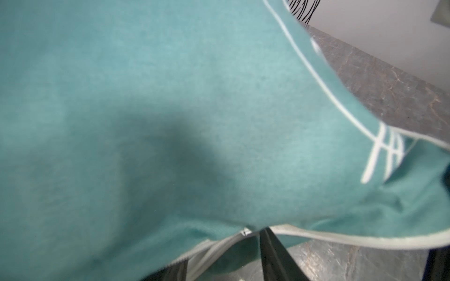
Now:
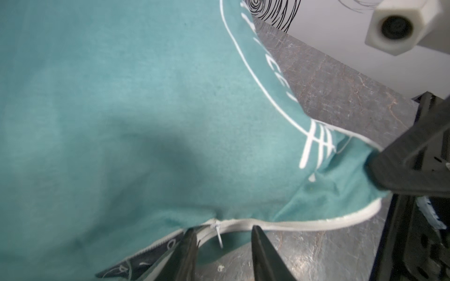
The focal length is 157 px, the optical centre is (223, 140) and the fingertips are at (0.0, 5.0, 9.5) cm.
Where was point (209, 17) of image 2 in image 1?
out of view
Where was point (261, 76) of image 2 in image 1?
[314, 64]
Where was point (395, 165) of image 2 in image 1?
out of view
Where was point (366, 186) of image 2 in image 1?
[445, 205]
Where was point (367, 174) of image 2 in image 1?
[448, 190]
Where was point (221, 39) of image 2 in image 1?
[263, 18]
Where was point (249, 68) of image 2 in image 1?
[300, 53]
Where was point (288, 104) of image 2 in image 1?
[350, 101]
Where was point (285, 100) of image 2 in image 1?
[346, 96]
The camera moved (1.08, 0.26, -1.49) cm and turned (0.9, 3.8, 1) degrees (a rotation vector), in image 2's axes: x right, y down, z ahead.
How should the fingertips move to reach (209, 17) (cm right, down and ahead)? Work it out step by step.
Match in image 1: out of view, so can't triangulate
Depth ≈ 8.0 cm
Right of the camera ≈ -0.7 cm
Down from the camera ≈ -5.9 cm
Offset = (right, down, depth) − fingertips = (-0.7, -5.9, 8.0) − (0.0, 5.0, 9.5) = (-0.7, -10.9, -1.5) cm
Would closing now pinch that exact spot? no
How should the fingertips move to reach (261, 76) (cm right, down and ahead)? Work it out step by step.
Match in image 1: (314, 64)
Lens distortion: small
Without the rotation = (314, 64) rotated by (-0.9, -3.8, -1) degrees = (299, 68)
Parallax in x = 299 − 261 = 38 px
Pixels from centre = 299 − 223 = 76 px
Depth = (focal length × move right − pixels from centre × move ahead) / parallax = (157 × 1.08 − 76 × (-1.49)) / 38 = (169.56 − (-113.24)) / 38 = 282.8 / 38 = 7.4 cm
Right of the camera = (x − centre x) × depth / focal length = (261 − 223) × 7.4 / 157 = 1.8 cm
Down from the camera = (y − centre y) × depth / focal length = (76 − 140) × 7.4 / 157 = -3.0 cm
Offset = (right, down, depth) − fingertips = (1.8, -3.0, 7.4) − (0.0, 5.0, 9.5) = (1.8, -8.0, -2.1) cm
Would closing now pinch that exact spot? no
